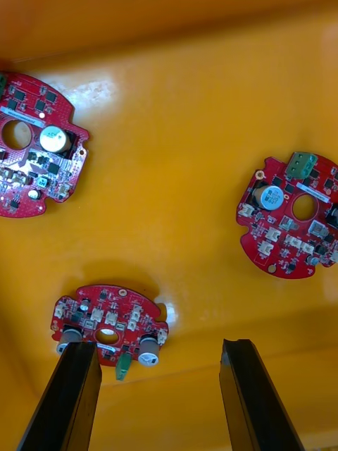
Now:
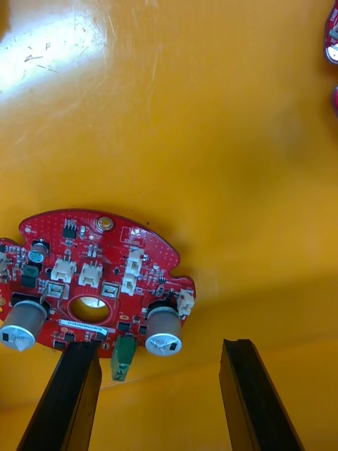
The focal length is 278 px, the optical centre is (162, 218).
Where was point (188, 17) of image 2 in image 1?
[172, 196]
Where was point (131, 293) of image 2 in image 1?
[132, 329]
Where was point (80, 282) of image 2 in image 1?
[105, 322]
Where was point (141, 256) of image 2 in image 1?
[140, 310]
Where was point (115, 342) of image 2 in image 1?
[119, 357]
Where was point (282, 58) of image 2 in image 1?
[219, 215]
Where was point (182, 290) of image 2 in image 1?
[160, 329]
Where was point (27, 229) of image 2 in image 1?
[80, 292]
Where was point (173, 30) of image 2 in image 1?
[165, 201]
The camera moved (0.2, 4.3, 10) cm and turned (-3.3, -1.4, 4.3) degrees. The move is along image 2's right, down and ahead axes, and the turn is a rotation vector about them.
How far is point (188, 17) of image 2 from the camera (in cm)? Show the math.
Match in image 1: (172, 196)
Lens distortion: small
With the camera's turn undone = (172, 196) rotated by (3.3, 1.4, -4.3) degrees = (177, 179)
Shift in y = 179 - 17 = 162 px
Pixels from centre = 179 - 218 = -39 px
Depth = (focal length * move down - pixels from centre * move ahead) / shift = (278 * 4.3 - (-39) * 10) / 162 = (1195.4 - (-390)) / 162 = 1585.4 / 162 = 9.8 cm
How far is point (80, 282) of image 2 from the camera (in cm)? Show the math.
Match in image 1: (105, 322)
Lens distortion: small
With the camera's turn undone = (105, 322) rotated by (3.3, 1.4, -4.3) degrees = (120, 307)
Shift in x = 120 - 80 = 40 px
Pixels from centre = 120 - 162 = -42 px
Depth = (focal length * move right - pixels from centre * move ahead) / shift = (278 * 0.2 - (-42) * 10) / 40 = (55.6 - (-420)) / 40 = 475.6 / 40 = 11.9 cm
